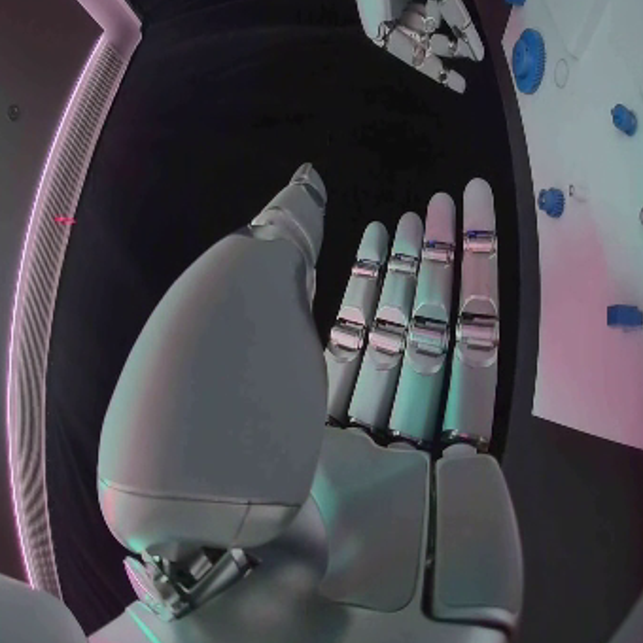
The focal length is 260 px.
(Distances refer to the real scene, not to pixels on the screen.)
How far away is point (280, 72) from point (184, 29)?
28.56 inches

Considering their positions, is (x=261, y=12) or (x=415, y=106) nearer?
(x=415, y=106)

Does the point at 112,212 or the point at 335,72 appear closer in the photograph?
the point at 335,72

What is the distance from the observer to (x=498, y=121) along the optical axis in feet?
1.63

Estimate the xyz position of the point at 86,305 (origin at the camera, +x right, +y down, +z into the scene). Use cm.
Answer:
(-93.3, -1.7, 77.1)

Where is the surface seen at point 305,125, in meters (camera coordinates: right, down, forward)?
(-0.036, -0.413, 0.607)

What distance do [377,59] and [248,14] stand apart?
59.7 centimetres

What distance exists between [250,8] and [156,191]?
720 millimetres

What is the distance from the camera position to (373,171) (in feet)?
1.83

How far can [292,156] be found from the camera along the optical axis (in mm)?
608

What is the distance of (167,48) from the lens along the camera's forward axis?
0.80 m

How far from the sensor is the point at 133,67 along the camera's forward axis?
853mm

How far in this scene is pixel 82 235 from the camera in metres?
0.81

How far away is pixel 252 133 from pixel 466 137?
0.58m

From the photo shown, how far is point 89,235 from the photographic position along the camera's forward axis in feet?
2.61

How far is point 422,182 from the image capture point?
53.2cm

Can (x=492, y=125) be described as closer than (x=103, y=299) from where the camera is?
Yes

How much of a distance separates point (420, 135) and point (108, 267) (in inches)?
42.33

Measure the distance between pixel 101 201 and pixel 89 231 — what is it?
0.12m

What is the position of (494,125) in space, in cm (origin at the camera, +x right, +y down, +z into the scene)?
(45.1, -37.2, 49.9)

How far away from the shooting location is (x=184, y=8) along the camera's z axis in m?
0.81
